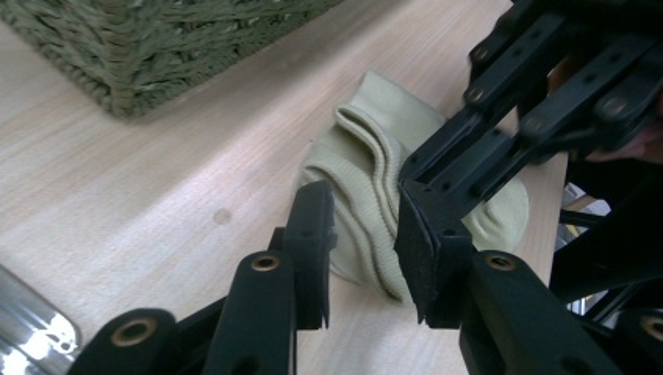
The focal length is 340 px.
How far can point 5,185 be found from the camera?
0.100m

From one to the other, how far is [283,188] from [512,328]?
0.102 meters

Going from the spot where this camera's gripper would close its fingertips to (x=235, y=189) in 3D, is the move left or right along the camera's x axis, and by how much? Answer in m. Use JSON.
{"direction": "left", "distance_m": 0.047}

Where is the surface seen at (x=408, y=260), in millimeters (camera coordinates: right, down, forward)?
(20, 19, 90)

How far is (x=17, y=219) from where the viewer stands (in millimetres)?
98

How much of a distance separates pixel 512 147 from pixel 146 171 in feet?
0.428

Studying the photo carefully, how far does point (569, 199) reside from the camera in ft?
4.803

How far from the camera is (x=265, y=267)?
2.74 inches

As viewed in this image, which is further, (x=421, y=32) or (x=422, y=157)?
(x=421, y=32)

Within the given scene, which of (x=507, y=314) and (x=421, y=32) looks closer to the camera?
(x=507, y=314)

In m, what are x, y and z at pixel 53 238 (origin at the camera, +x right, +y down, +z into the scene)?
(-0.082, 0.015, 0.100)

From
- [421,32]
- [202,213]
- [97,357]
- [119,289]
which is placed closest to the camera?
[97,357]

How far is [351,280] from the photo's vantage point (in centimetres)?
13.5

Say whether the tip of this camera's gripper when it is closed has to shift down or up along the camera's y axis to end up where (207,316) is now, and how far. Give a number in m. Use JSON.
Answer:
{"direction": "down", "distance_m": 0.018}

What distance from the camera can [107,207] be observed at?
109 mm

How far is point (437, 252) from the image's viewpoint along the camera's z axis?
7.2 centimetres

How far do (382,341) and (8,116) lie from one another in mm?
150

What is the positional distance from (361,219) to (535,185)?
0.167 meters

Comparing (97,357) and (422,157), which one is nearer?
(97,357)

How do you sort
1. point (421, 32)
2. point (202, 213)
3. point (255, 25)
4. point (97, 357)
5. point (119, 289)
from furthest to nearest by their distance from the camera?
point (421, 32)
point (255, 25)
point (202, 213)
point (119, 289)
point (97, 357)

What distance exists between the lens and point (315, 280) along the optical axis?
0.240 feet

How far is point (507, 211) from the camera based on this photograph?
0.548 ft

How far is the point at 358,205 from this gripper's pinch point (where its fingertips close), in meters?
0.004

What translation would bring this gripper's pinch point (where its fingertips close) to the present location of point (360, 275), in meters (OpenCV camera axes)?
(0.001, 0.027, 0.018)

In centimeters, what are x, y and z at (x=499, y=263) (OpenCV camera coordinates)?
(3.5, 1.6, 7.1)

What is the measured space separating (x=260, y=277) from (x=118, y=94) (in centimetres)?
8.7

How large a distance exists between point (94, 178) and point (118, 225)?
18 mm
